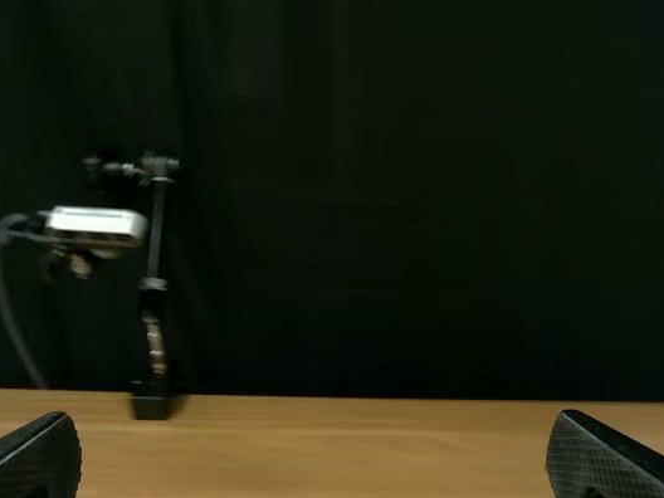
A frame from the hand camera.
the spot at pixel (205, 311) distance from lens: 0.737 m.
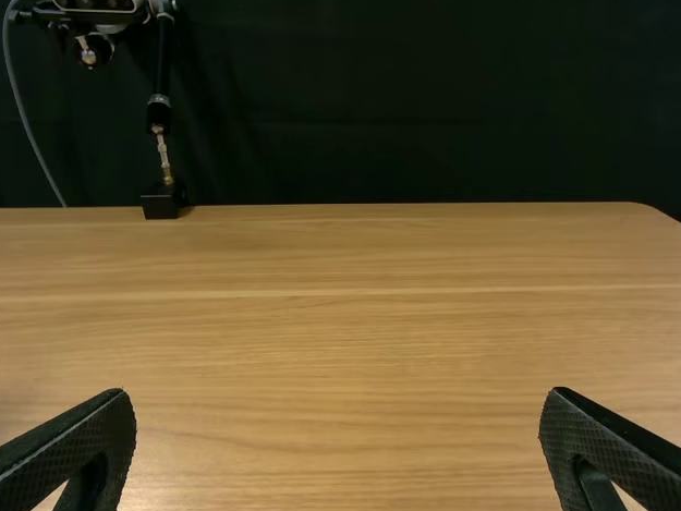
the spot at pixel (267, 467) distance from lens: 0.255 m.
